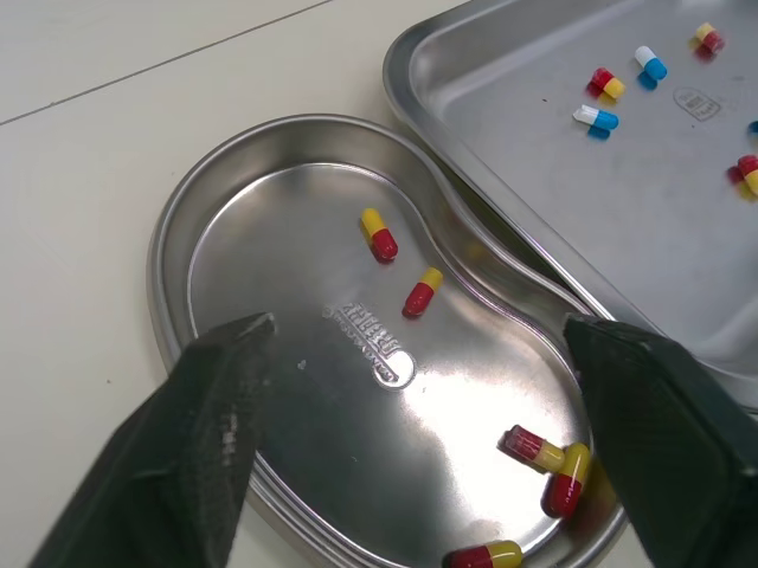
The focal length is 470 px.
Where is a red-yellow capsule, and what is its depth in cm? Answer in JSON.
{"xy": [430, 283], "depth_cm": 17.0}
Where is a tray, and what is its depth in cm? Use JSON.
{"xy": [383, 472], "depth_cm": 14.7}
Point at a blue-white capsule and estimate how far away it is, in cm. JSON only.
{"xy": [646, 58], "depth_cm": 24.2}
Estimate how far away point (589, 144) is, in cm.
21.8
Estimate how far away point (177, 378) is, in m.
0.07
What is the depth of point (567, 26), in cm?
25.3
